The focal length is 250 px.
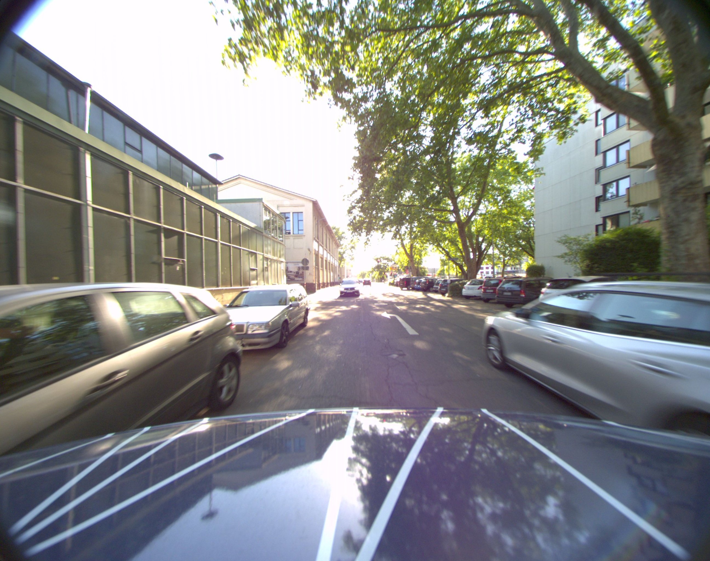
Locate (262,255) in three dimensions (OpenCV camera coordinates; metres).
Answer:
(-5.66, -1.70, 15.04)

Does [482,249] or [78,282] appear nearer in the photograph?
[78,282]

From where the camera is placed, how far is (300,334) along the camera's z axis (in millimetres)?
7874

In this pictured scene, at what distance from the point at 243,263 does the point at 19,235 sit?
326 inches

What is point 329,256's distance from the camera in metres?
46.0

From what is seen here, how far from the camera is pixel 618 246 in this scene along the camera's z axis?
13270 millimetres

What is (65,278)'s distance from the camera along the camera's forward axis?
16.0 feet

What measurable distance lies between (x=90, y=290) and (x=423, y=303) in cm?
1424

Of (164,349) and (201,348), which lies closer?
(164,349)

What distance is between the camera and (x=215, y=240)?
33.0ft

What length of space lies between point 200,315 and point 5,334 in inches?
63.8

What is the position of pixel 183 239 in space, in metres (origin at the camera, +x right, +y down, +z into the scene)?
(-5.75, -1.45, 8.30)

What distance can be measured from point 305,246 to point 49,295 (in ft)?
85.7

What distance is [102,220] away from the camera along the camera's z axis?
18.5 feet

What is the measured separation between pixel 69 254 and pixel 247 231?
837cm

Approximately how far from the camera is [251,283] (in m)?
15.1

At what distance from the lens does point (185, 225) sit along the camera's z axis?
8.42 metres

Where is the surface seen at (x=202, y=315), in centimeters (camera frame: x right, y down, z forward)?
(-185, 38, 299)

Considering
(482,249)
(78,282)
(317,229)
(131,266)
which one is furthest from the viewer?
(482,249)

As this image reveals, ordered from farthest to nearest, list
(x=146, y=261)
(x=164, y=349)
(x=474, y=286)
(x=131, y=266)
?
(x=474, y=286)
(x=146, y=261)
(x=131, y=266)
(x=164, y=349)

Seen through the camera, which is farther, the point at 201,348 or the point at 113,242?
the point at 113,242

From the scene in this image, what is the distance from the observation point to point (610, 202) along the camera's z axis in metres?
20.6

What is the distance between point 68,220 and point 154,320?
492 cm
